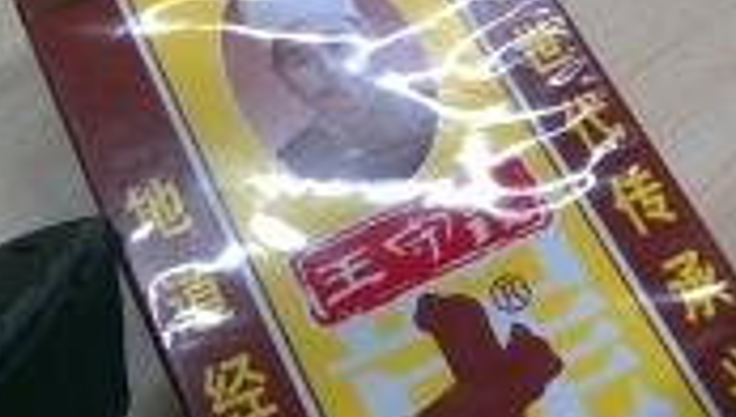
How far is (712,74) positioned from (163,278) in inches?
3.42

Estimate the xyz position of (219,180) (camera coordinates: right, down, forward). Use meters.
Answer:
(-0.016, -0.003, 0.102)

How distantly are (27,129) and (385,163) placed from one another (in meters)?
0.057

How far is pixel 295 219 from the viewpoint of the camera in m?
0.100

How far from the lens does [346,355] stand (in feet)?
0.311

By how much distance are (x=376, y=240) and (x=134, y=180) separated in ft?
0.090

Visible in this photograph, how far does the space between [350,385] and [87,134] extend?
0.134 feet

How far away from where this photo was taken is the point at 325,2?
111 mm

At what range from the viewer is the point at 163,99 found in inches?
4.16

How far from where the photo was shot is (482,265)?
9.9 centimetres

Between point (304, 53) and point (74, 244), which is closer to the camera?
point (74, 244)

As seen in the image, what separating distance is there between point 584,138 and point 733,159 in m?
0.039

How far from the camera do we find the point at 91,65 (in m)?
0.107

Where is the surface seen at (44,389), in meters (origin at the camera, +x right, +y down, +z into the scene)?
(-0.026, 0.014, 0.075)

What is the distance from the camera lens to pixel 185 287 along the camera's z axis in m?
0.097

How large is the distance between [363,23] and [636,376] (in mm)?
51

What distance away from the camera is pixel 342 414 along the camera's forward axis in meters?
0.093

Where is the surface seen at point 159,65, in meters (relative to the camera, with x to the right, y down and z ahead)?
(-0.024, -0.016, 0.107)

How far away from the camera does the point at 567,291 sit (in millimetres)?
98
